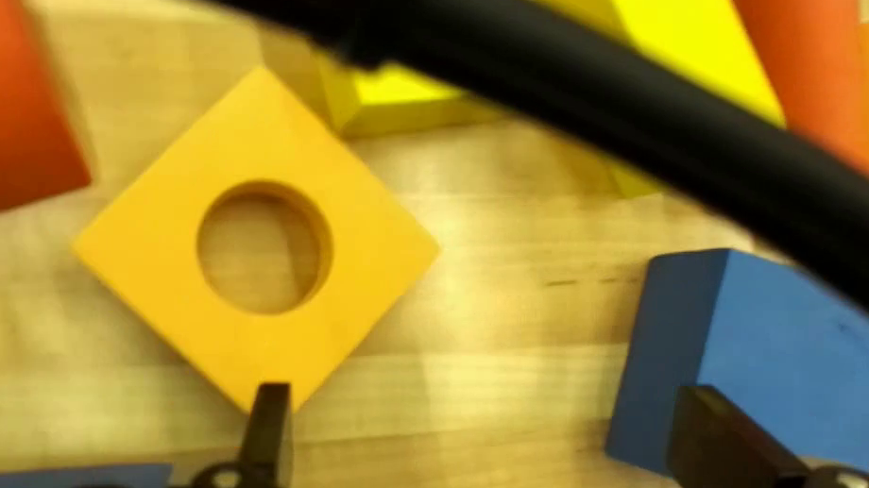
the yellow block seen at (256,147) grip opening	7.6cm.
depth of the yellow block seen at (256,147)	19.6cm.
